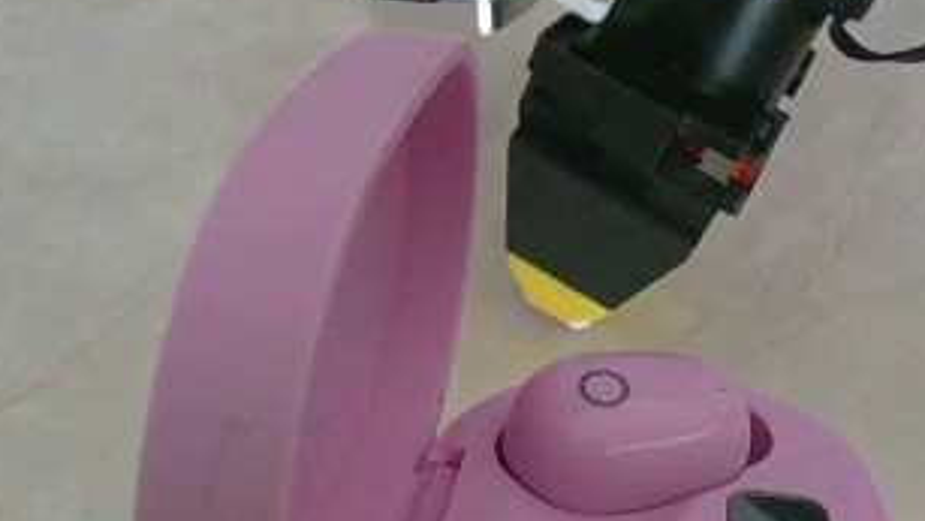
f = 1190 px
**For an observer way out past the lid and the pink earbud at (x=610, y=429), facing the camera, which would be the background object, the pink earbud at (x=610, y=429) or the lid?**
the lid

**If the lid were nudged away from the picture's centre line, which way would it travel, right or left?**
left

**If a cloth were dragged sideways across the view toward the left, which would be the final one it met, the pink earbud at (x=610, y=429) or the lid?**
the lid

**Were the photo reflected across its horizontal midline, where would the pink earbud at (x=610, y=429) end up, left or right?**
right

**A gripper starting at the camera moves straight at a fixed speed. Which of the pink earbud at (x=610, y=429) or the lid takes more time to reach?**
the pink earbud

